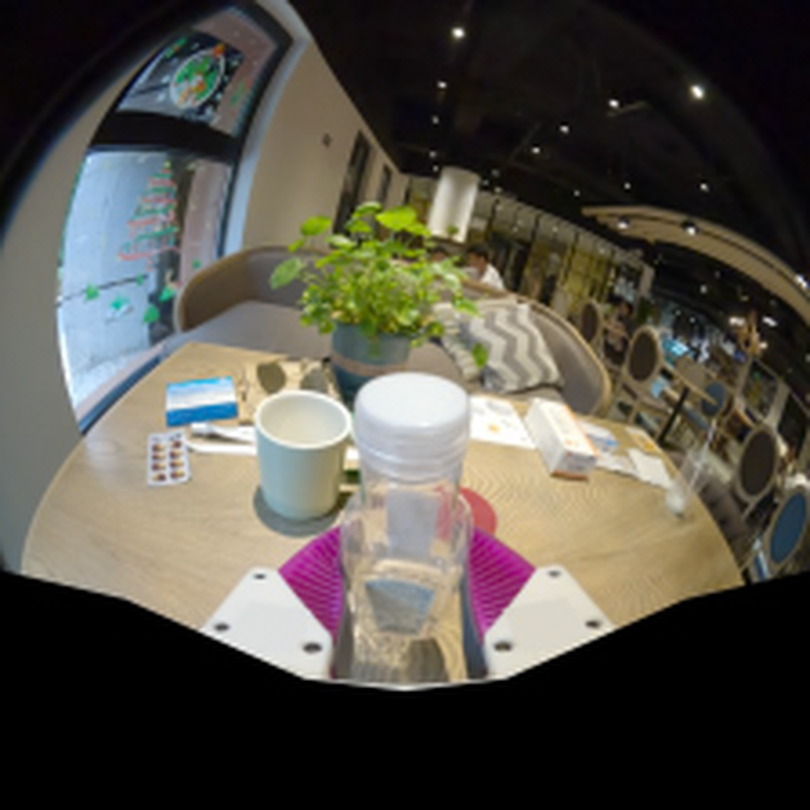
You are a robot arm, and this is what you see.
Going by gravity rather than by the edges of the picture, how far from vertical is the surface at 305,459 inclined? 2°
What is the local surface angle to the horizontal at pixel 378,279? 45°
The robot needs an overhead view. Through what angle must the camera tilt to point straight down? 60°
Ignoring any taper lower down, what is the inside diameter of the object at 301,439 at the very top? 7.9 cm
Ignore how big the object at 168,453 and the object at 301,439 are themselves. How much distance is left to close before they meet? 9.1 cm
